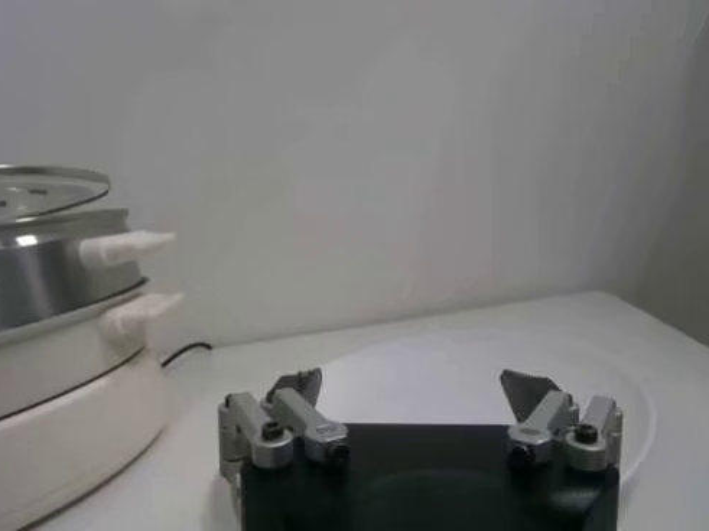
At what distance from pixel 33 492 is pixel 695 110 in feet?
2.702

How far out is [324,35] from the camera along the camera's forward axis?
606mm

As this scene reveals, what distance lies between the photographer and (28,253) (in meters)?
0.334

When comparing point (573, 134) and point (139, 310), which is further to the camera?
point (573, 134)

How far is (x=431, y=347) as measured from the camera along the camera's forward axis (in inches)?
19.68

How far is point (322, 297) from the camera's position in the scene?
0.690 m

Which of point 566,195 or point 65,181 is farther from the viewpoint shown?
point 566,195

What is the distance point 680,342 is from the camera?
0.442m

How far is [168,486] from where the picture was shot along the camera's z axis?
38.8cm

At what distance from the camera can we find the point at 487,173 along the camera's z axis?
0.636 m

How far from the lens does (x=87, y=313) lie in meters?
0.361

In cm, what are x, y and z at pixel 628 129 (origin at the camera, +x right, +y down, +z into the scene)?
(37.4, -18.6, 61.3)

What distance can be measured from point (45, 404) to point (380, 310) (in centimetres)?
42.8

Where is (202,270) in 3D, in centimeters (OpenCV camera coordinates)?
(-21.3, 0.7, 68.7)

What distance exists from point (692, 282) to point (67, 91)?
89.8 centimetres

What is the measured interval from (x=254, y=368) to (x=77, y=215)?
306mm

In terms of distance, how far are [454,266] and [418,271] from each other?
2.05 inches

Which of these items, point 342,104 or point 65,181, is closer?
point 65,181

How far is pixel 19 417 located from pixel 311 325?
0.403 m

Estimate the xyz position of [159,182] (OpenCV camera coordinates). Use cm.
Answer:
(-26.2, -11.2, 66.0)

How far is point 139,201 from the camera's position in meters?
0.666
